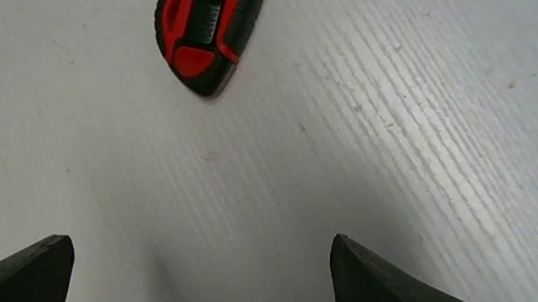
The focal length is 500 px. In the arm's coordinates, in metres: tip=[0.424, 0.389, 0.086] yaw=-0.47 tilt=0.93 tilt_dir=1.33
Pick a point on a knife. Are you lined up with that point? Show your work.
Knife: pixel (211, 1)
Spot straight below the gripper: (248, 235)
Gap right in the image ~ -0.011 m
Gap up in the image ~ 0.092 m
Image right, in the arm's axes = (cos(yaw), sin(yaw)) = (cos(-0.47), sin(-0.47)) = (0.892, -0.453)
Image up, in the arm's axes = (-sin(yaw), cos(yaw)) = (0.453, 0.892)
Move = gap right * image right + gap up * image up = -0.011 * (0.892, -0.453) + 0.092 * (0.453, 0.892) = (0.032, 0.087) m
Target = tip + move = (0.424, 0.389) + (0.032, 0.087) = (0.456, 0.476) m
Distance to move = sqrt(0.032**2 + 0.087**2) = 0.093 m
Lined up (within 0.02 m)? 0.093 >= 0.02, so no
